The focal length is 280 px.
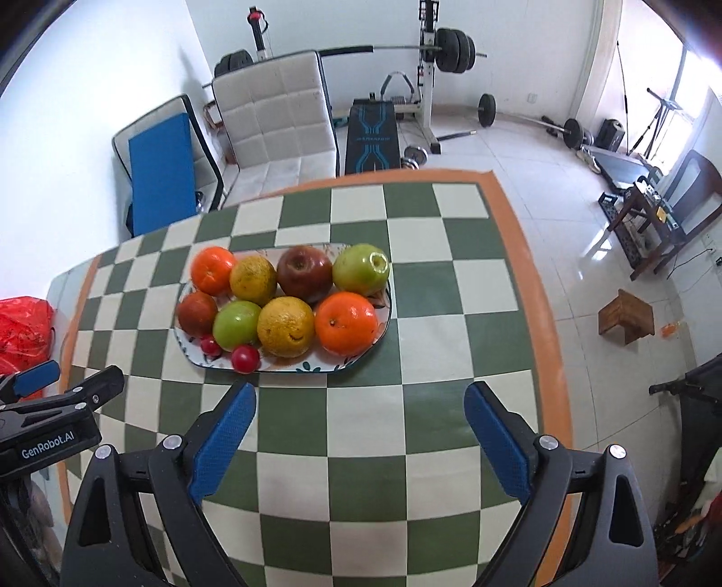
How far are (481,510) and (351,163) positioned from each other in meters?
1.452

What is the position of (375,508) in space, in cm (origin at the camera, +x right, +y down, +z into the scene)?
(1.7, 20.4, 22.7)

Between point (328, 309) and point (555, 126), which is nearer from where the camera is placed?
point (328, 309)

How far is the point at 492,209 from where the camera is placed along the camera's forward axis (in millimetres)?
371

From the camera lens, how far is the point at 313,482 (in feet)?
0.799

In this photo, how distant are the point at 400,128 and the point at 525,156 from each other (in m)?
0.925

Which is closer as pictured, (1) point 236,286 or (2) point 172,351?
(1) point 236,286

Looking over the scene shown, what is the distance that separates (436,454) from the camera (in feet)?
0.809

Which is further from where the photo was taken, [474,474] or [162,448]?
[474,474]

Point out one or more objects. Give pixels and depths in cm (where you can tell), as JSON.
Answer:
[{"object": "white chair", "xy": [275, 121], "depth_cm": 80.4}, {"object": "red plastic bag", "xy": [20, 329]}, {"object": "dark red apple", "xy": [304, 273], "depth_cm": 27.7}, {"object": "wooden stool", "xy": [626, 316]}, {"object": "patterned oval plate", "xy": [384, 323], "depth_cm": 28.3}, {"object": "brownish-red fruit", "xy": [197, 313], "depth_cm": 27.6}]

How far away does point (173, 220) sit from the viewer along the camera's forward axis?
0.795m

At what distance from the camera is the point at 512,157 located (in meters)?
1.491

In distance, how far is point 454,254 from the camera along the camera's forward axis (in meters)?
0.342

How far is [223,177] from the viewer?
40.86 inches

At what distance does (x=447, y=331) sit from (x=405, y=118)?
205.4cm

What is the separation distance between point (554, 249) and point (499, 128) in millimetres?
1228

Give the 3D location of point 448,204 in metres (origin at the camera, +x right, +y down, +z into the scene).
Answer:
(0.134, -0.151, 0.380)

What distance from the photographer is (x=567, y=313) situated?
100.9 centimetres
